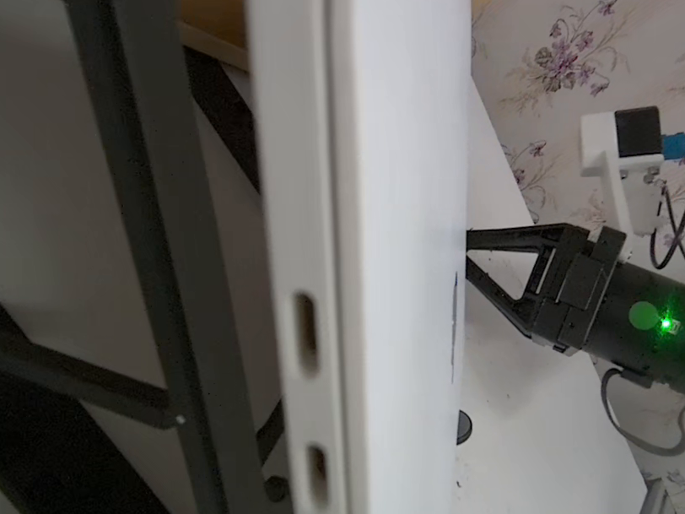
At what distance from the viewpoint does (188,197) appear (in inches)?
4.32

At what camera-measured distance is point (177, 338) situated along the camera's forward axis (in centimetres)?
11.2

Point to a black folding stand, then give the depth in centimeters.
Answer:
(115,151), 10.0 centimeters

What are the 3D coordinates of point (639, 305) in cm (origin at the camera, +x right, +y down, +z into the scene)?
(16.3, 2.5, 30.1)

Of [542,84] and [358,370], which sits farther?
[542,84]

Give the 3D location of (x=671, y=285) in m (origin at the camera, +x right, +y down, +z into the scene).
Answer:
(0.185, 0.016, 0.307)

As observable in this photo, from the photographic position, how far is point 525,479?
0.397 meters

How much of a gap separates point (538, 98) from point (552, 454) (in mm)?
514

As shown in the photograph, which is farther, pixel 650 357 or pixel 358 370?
pixel 650 357

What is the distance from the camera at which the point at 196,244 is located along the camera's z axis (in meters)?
0.113

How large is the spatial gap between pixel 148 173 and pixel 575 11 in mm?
815

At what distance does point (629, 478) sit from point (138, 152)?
661 mm

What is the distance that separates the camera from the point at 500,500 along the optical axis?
14.09 inches

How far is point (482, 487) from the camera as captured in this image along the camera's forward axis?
1.133ft

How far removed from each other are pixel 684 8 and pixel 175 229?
31.67 inches

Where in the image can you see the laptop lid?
(398, 193)

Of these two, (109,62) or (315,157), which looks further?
(109,62)

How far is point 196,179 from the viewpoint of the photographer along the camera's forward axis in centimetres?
11.2

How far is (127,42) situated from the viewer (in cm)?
9.5
